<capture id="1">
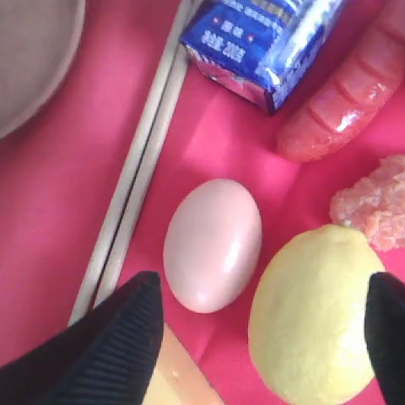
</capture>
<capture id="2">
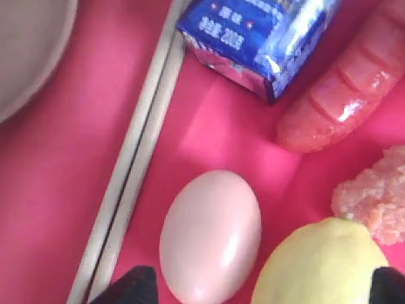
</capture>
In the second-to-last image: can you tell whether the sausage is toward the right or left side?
right
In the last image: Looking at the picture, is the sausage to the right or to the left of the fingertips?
right
